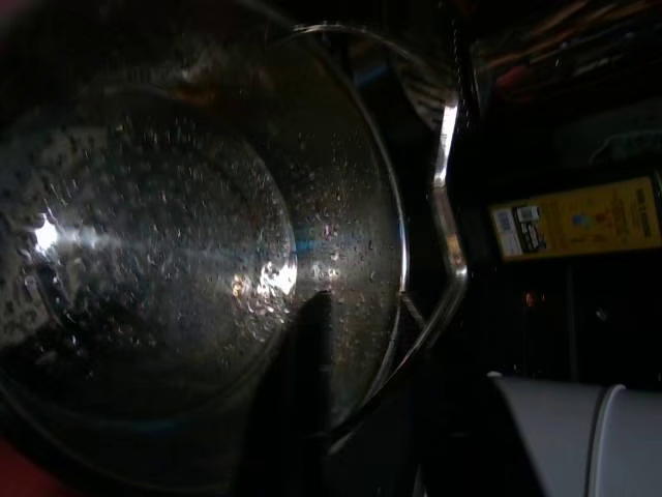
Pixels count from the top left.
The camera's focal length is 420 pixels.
The bowl at (x=156, y=260) is at a depth of 15.3 centimeters.
The bowl at (x=156, y=260) lies at a distance from the spot at (x=324, y=192) of about 7.4 centimeters.
In terms of distance to the camera, between the spot at (x=65, y=359) and the spot at (x=324, y=192) the larger belongs to the spot at (x=324, y=192).
In this image, the depth of the spot at (x=144, y=118) is roughly 15.0 centimeters.
The depth of the spot at (x=367, y=154) is 17.5 centimeters.
The camera is separated from the spot at (x=312, y=184) by 18.3 centimeters.
The 3D distance between the spot at (x=332, y=119) and the spot at (x=169, y=201) comes to 7.2 centimeters.
